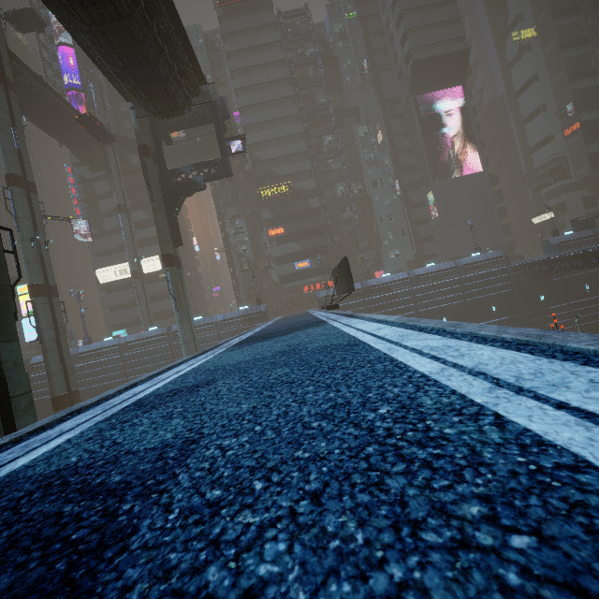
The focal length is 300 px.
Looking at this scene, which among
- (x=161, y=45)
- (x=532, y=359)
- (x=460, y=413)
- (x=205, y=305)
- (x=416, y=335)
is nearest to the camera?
(x=460, y=413)

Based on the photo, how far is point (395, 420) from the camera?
55.1 inches

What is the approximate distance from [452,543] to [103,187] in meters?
60.4

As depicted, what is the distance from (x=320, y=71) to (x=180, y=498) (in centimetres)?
5992

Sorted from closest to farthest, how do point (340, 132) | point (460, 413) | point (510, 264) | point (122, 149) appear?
1. point (460, 413)
2. point (510, 264)
3. point (122, 149)
4. point (340, 132)

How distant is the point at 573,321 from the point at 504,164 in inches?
1921

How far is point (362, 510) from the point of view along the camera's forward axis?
2.86 feet

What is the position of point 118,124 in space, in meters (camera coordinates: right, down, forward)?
(-29.01, -28.11, 47.97)

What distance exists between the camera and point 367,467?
3.54 feet

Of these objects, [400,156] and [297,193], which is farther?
[400,156]

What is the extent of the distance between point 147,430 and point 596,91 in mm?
85003

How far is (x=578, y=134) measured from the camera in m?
54.0

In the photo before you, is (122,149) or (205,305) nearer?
(122,149)

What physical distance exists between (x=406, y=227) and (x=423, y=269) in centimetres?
1449

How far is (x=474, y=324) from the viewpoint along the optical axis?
3207mm

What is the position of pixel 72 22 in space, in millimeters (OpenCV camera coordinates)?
(-11444, -13945, 15102)

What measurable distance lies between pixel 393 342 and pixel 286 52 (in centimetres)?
5977

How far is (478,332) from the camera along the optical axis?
2752 mm

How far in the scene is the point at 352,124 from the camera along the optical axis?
5131 centimetres

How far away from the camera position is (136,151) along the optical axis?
44688mm

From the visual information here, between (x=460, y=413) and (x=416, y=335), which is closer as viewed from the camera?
(x=460, y=413)

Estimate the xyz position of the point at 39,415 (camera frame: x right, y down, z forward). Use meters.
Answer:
(-31.33, 13.94, 36.12)

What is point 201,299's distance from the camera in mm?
60594
